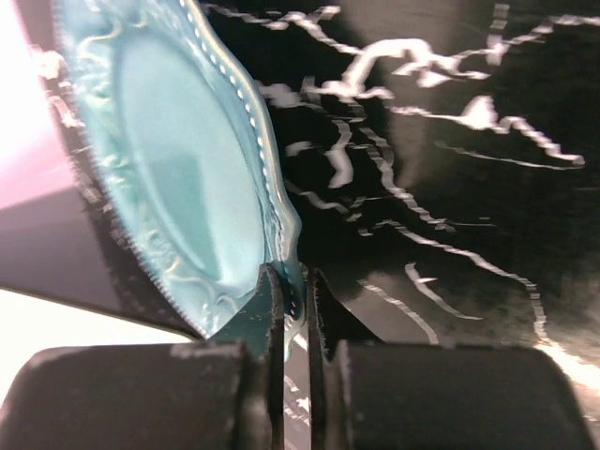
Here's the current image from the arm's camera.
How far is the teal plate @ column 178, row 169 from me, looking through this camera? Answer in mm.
Looks like 199 mm.
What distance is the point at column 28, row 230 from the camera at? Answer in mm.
The camera is 345 mm from the point at column 28, row 230.
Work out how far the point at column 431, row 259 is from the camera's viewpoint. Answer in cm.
Roughly 12.0 cm.
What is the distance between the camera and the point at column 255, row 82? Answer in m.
Roughly 0.141 m.
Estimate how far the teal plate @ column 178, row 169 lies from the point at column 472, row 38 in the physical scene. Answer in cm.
I'd say 15.7 cm.
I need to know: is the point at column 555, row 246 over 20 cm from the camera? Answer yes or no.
no
